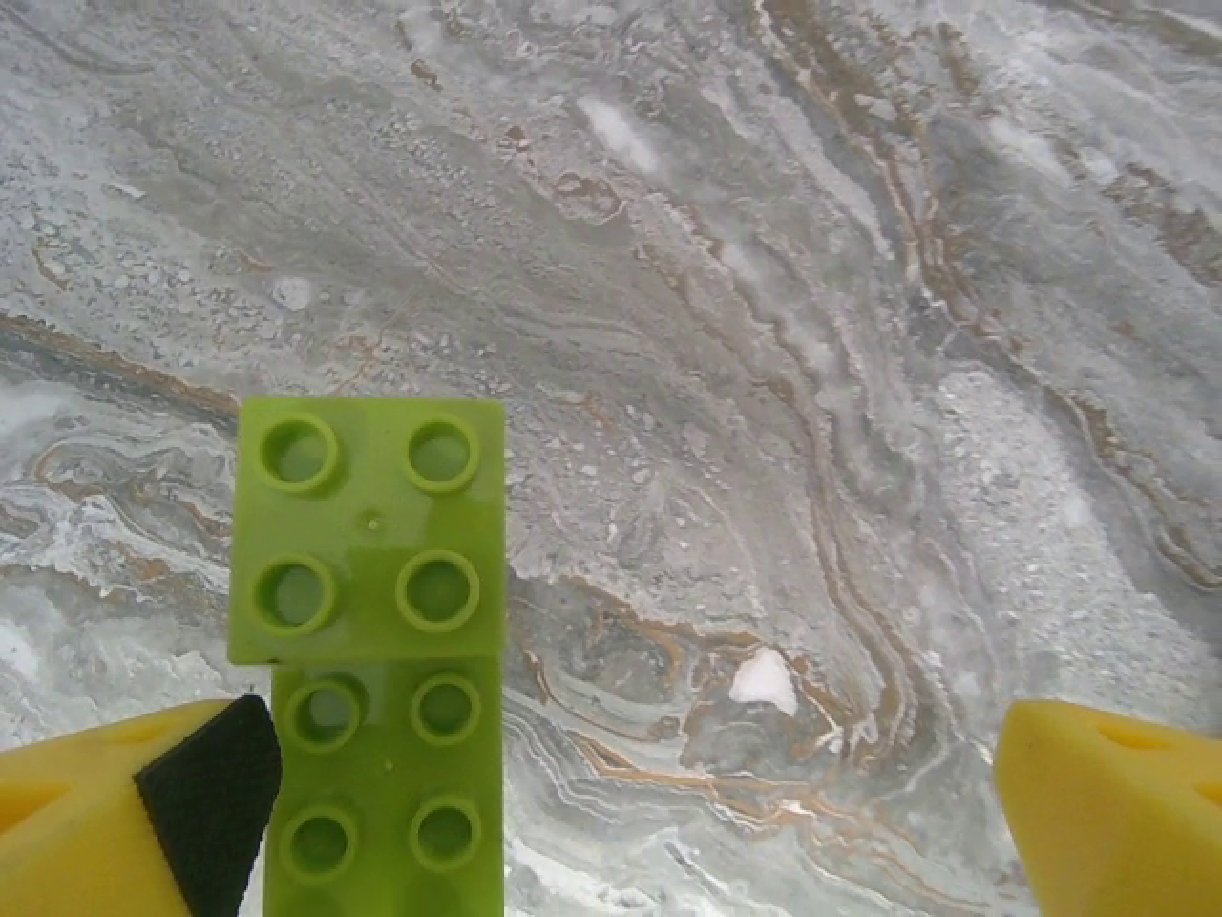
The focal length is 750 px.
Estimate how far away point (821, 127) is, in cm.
26.1
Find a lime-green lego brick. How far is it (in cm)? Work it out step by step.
Pixel: (363, 491)
Opposite edges: (233, 530), (503, 530)
Apparent span = 503 - 233 = 270 px
True span ≈ 3.2 cm
Distance = focal length × true span / apparent span = 750 × 3.2 / 270 = 8.9 cm
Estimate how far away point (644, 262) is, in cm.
23.9
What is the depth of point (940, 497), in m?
0.247
